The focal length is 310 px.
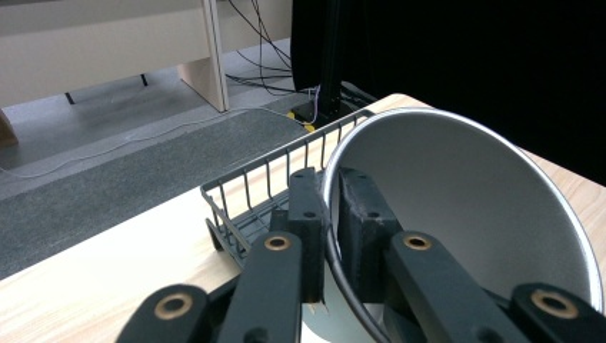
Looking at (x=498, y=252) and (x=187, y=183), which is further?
(x=187, y=183)

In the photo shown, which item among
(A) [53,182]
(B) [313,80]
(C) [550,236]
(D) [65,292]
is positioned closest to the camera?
(C) [550,236]

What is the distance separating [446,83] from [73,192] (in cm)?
156.8

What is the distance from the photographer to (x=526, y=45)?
0.94 metres

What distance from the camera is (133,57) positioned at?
132.6 centimetres

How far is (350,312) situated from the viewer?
0.08 m

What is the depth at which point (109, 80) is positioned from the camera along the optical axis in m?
1.32

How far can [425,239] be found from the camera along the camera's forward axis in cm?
7.0

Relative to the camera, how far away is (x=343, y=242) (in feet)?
0.31

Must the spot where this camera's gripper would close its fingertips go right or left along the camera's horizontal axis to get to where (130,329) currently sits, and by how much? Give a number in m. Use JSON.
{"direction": "left", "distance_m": 0.038}

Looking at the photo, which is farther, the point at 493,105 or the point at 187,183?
the point at 187,183

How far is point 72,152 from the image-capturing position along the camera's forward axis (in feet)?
4.80

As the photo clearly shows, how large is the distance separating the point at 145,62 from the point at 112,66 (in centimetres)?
13.2

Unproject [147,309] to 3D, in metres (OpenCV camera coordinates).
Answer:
(-0.027, 0.024, 0.054)

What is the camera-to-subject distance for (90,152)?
1.47 m

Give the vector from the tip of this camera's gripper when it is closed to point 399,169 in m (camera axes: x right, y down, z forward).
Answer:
(0.043, -0.009, 0.056)

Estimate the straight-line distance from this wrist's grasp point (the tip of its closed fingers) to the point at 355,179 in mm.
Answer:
14

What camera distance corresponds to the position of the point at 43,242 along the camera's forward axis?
3.573 feet

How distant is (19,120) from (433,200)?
85.89 inches

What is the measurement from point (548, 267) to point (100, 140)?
5.915ft

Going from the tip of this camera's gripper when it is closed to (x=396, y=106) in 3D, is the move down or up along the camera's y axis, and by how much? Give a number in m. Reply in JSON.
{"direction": "up", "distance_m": 0.138}

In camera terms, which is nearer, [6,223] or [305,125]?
[6,223]

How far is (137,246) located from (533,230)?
36.6 centimetres

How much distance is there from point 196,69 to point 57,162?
0.83m

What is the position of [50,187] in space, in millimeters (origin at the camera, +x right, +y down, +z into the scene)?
(-1057, 67, 1287)

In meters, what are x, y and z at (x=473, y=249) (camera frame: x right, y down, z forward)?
(0.091, 0.041, 0.165)

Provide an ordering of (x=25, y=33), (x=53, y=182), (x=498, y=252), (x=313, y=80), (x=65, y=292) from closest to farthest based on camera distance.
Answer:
1. (x=498, y=252)
2. (x=65, y=292)
3. (x=25, y=33)
4. (x=53, y=182)
5. (x=313, y=80)
